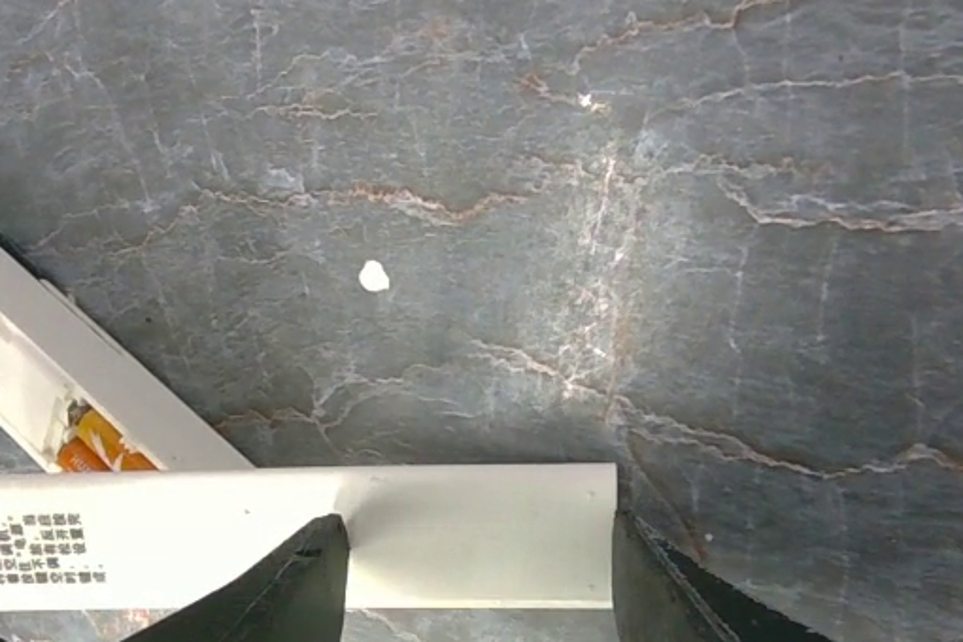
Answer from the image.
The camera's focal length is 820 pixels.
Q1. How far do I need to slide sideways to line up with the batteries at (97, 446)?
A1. 8.7 centimetres to the left

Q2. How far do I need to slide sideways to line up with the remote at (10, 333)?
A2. 11.1 centimetres to the left

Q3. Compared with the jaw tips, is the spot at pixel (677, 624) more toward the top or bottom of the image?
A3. bottom

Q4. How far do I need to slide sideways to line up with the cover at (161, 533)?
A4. 6.1 centimetres to the left

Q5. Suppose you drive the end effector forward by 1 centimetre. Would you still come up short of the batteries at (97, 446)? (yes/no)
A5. yes

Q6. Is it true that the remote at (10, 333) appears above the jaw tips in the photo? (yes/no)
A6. yes

